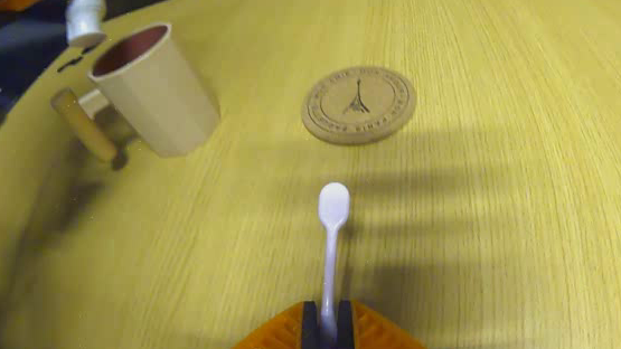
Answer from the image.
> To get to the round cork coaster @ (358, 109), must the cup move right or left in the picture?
right
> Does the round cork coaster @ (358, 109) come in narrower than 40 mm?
nope
